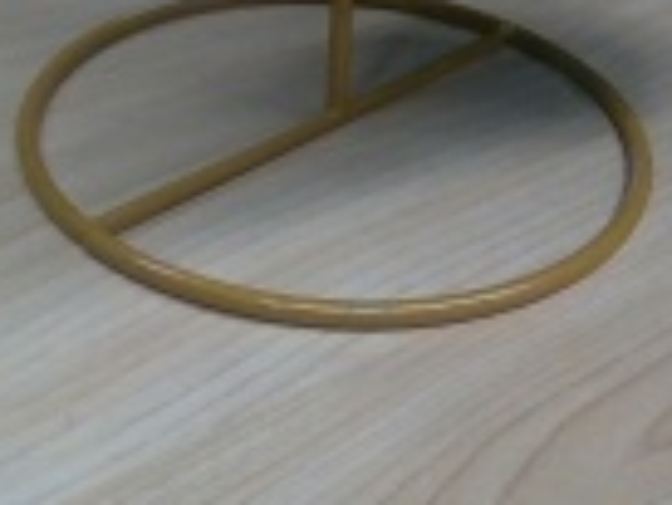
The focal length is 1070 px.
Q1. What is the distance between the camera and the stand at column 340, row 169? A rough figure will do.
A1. Depth: 26 cm.

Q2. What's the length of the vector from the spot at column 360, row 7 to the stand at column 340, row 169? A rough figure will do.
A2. Somewhere around 10 cm.

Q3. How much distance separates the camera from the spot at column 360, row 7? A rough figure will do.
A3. It's about 34 cm away.

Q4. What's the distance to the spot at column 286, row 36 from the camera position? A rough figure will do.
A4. The spot at column 286, row 36 sits about 32 cm away.

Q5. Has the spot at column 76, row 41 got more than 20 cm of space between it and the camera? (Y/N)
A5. Y.

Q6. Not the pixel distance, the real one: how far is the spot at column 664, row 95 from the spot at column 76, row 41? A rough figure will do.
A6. ~17 cm

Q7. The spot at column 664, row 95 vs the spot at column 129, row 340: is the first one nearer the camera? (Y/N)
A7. N.

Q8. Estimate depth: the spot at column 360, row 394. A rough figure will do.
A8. 20 cm, roughly.

